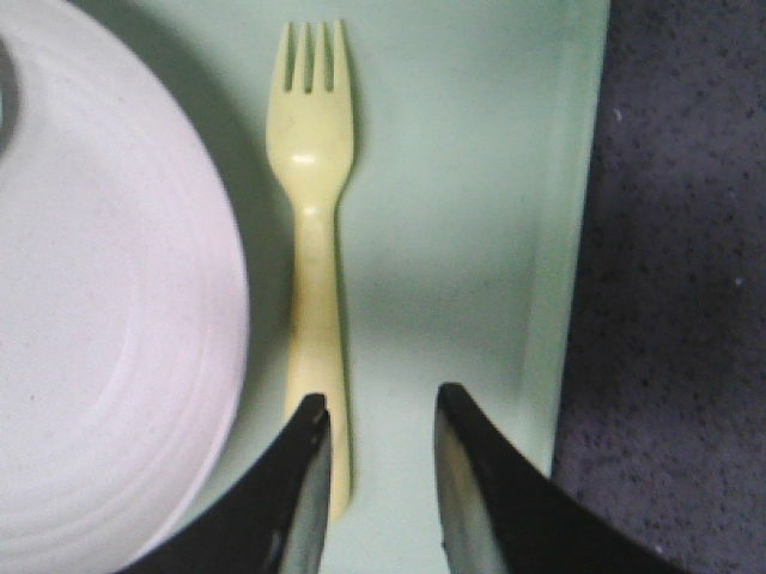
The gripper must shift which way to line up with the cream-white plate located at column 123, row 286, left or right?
Left
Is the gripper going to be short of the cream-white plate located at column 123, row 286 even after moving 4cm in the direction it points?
Yes
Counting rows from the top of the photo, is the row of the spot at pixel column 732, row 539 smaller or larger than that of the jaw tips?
Larger
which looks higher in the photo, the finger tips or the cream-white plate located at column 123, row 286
The cream-white plate located at column 123, row 286
